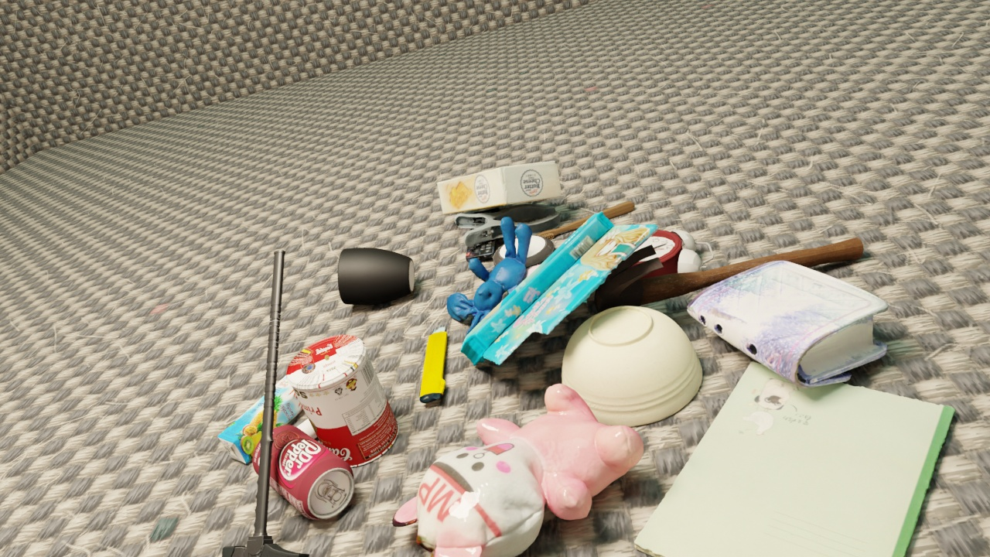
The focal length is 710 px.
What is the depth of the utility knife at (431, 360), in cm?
87.9
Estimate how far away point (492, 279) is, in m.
0.902
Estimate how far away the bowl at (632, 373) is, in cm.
75.2
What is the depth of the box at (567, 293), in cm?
80.6
